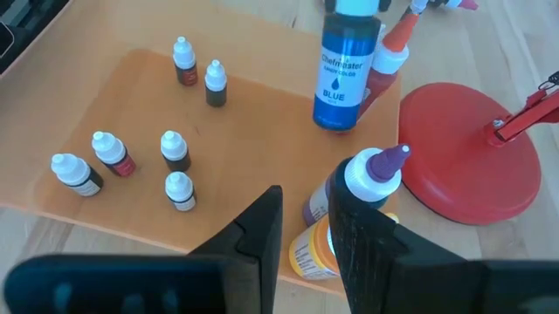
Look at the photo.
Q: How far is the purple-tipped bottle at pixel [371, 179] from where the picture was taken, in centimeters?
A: I'd say 14.3 centimeters.
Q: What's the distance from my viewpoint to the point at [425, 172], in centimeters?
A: Depth: 24.3 centimeters.
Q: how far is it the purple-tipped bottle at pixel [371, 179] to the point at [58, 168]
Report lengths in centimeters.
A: Looks like 18.3 centimeters.
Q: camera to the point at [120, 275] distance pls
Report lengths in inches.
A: That's 1.3 inches.
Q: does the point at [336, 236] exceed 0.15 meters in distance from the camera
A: no
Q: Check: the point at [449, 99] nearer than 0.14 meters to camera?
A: no
